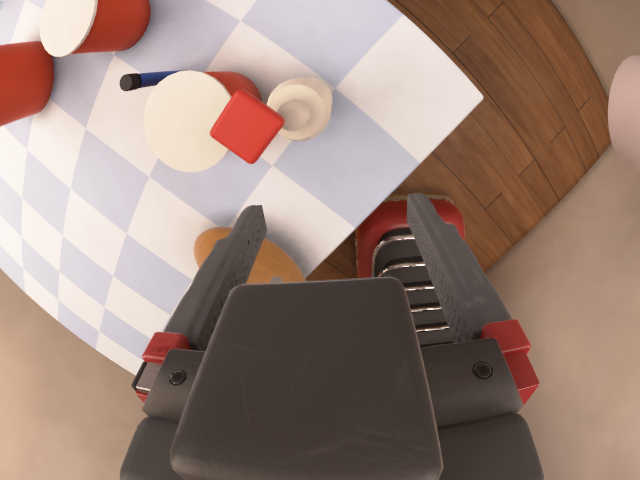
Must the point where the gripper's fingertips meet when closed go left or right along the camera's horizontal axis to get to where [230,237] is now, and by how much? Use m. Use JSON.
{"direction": "left", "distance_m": 0.050}

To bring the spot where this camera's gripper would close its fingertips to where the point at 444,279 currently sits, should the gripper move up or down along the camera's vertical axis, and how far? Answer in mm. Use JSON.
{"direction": "down", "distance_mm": 30}

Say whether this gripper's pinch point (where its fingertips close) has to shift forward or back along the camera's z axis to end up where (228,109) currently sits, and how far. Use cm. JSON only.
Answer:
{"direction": "forward", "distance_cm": 4.6}

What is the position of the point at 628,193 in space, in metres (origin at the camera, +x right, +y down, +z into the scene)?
(1.408, -0.212, 0.840)

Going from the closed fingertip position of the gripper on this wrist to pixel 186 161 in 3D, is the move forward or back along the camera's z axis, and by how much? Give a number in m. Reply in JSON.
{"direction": "forward", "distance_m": 0.165}

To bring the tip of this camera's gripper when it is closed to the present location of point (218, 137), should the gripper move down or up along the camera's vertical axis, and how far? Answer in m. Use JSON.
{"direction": "up", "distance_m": 0.068}

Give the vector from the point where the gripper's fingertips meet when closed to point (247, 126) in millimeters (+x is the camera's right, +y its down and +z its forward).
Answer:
(-66, -74, 53)

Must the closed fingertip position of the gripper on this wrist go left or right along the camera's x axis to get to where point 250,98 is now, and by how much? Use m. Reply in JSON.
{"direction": "left", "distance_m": 0.062}

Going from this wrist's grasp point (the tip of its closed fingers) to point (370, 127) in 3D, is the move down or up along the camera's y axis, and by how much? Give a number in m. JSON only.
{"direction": "up", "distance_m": 0.160}

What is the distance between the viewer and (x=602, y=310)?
30.33 inches

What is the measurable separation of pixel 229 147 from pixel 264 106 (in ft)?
0.146

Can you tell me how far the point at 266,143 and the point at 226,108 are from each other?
0.143 ft

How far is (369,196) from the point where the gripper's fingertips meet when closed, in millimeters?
350

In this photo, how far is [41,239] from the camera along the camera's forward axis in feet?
1.956

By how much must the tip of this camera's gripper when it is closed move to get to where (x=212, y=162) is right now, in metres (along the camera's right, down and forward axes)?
(-0.136, -0.076, 0.166)

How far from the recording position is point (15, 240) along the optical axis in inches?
23.94

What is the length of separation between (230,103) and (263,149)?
1.83 inches

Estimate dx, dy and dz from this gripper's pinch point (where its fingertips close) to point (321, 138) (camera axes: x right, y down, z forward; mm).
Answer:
(-6, -145, 289)

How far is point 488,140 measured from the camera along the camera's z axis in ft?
3.634

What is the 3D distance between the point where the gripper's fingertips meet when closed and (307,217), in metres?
0.365
